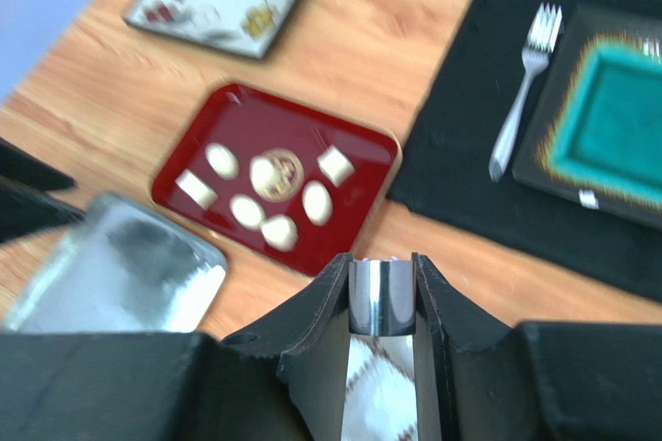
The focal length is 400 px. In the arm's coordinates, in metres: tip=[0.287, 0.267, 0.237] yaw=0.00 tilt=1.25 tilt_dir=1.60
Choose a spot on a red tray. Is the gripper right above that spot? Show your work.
Red tray: pixel (247, 120)
Spot straight below the gripper: (409, 323)
Error right in the image ≈ -0.175 m
Error up in the image ≈ 0.226 m
Image right, in the arm's axes = (cos(yaw), sin(yaw)) = (cos(0.00), sin(0.00)) = (1.000, 0.000)
Image up, in the arm's axes = (-sin(yaw), cos(yaw)) = (0.000, 1.000)
Move = error right * image right + error up * image up = -0.175 * (1.000, 0.000) + 0.226 * (0.000, 1.000) = (-0.175, 0.226) m
Target = tip + move = (0.287, 0.267) + (-0.175, 0.226) = (0.112, 0.493) m
Distance to move = sqrt((-0.175)^2 + 0.226^2) = 0.286 m
Lined up (within 0.02 m)? 0.286 >= 0.02, so no
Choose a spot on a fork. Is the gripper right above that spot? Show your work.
Fork: pixel (544, 31)
Spot straight below the gripper: (409, 323)
Error right in the image ≈ 0.157 m
Error up in the image ≈ 0.301 m
Image right, in the arm's axes = (cos(yaw), sin(yaw)) = (cos(0.00), sin(0.00)) = (1.000, 0.000)
Image up, in the arm's axes = (-sin(yaw), cos(yaw)) = (0.000, 1.000)
Move = error right * image right + error up * image up = 0.157 * (1.000, 0.000) + 0.301 * (0.000, 1.000) = (0.157, 0.301) m
Target = tip + move = (0.287, 0.267) + (0.157, 0.301) = (0.444, 0.568) m
Distance to move = sqrt(0.157^2 + 0.301^2) = 0.339 m
Lined up (within 0.02 m)? 0.339 >= 0.02, so no
